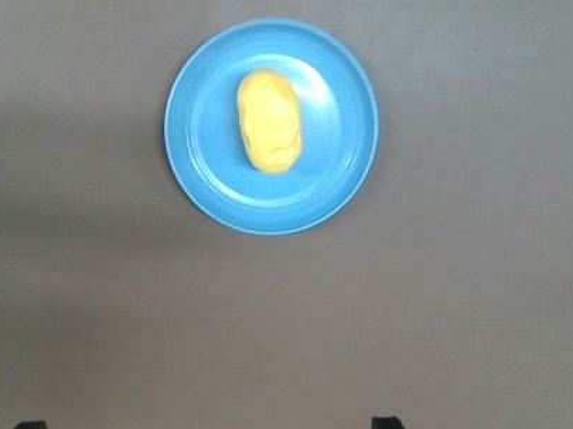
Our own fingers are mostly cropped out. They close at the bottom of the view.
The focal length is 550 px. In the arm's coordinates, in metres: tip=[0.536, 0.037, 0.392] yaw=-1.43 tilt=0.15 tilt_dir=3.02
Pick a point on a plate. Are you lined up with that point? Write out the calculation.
Plate: at (253, 201)
Where the gripper would land: (246, 190)
Error right in the image ≈ 0.008 m
Error up in the image ≈ -0.011 m
Image right, in the arm's axes = (cos(yaw), sin(yaw)) = (cos(-1.43), sin(-1.43)) = (0.140, -0.990)
Image up, in the arm's axes = (-sin(yaw), cos(yaw)) = (0.990, 0.140)
Move = error right × image right + error up × image up = 0.008 × (0.140, -0.990) + (-0.011) × (0.990, 0.140) = (-0.010, -0.009) m
New position = tip + move = (0.536, 0.037) + (-0.010, -0.009) = (0.526, 0.028) m
Distance to move = √((-0.010)² + (-0.009)²) = 0.013 m
Lined up (within 0.02 m)? 0.013 < 0.02, so yes
